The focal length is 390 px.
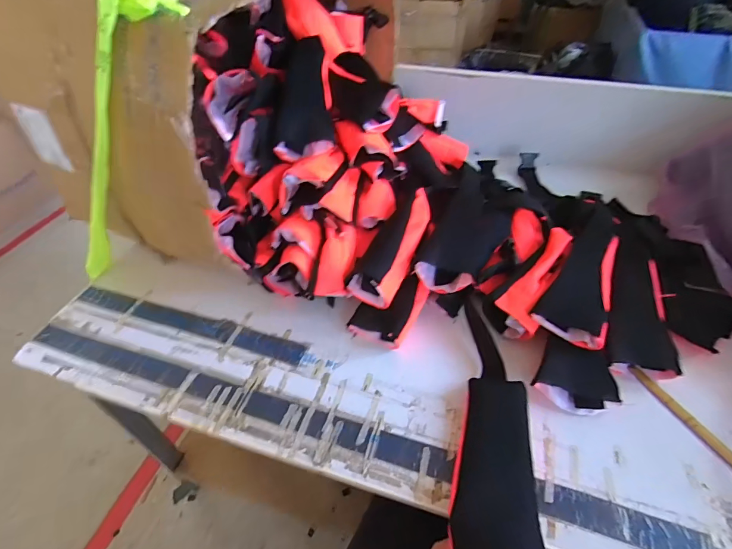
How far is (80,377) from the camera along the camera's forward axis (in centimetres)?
60.4

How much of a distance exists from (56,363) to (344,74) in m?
0.669

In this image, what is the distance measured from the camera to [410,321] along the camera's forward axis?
608 millimetres

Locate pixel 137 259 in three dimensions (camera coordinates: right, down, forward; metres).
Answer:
(-0.455, -0.029, 0.776)

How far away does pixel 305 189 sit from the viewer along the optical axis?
0.603 m

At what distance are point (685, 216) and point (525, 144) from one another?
1.221 feet

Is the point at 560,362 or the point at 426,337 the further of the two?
the point at 426,337

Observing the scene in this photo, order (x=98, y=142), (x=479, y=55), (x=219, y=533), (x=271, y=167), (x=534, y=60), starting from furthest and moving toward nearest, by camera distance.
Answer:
(x=479, y=55)
(x=534, y=60)
(x=219, y=533)
(x=271, y=167)
(x=98, y=142)

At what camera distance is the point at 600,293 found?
60.0 centimetres

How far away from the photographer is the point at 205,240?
1.844ft

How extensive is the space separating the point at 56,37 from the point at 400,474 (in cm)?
71.0

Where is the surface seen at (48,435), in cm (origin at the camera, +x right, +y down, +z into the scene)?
(-104.6, 53.1, 128.6)

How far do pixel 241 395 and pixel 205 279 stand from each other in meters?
0.276

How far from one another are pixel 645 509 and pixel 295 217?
0.610m

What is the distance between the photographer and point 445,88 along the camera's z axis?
0.993 meters

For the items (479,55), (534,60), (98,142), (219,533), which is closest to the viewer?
(98,142)

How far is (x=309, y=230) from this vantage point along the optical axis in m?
0.639

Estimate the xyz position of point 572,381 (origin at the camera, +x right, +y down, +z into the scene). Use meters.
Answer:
(0.291, 0.151, 0.549)

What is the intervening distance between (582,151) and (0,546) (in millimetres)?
1902

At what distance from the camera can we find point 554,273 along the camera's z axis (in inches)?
24.50

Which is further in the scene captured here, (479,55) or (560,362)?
(479,55)

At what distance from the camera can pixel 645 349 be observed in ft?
1.996
